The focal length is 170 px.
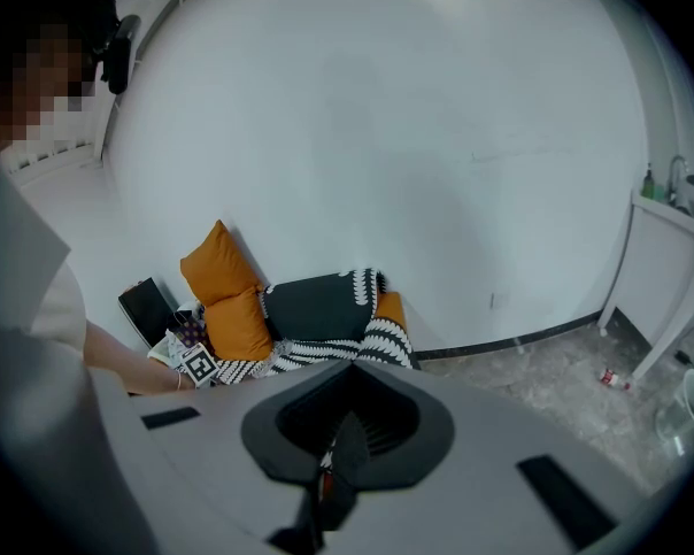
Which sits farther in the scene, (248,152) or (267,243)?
(267,243)

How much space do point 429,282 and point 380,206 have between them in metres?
0.346

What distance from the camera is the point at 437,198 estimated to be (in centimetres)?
48.1

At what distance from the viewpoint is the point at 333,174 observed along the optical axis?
20.55 inches

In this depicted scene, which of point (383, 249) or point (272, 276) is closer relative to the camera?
point (383, 249)

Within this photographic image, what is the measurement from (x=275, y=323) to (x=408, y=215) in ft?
2.572

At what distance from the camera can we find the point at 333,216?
0.602m

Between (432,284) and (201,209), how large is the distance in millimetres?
1163

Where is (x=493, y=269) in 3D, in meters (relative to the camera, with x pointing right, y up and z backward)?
(0.557, 0.030, -0.542)

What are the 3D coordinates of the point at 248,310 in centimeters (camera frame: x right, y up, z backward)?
(-46.9, -15.9, -76.5)

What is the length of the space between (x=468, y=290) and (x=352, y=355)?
1.771 ft

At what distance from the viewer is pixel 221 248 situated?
2.213 ft

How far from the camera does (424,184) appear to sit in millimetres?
471

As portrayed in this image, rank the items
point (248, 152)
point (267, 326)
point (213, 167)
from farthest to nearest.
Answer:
point (267, 326) > point (213, 167) > point (248, 152)

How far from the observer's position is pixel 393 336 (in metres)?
0.473

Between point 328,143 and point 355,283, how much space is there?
49.3 cm

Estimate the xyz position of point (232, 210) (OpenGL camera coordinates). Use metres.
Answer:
(-0.522, 0.302, -0.687)

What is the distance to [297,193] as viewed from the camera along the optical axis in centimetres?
58.5

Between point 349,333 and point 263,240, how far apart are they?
556mm

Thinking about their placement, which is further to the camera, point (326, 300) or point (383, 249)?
point (326, 300)

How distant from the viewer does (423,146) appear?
0.413 metres

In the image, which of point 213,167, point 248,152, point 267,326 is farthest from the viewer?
point 267,326

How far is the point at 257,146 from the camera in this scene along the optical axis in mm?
514
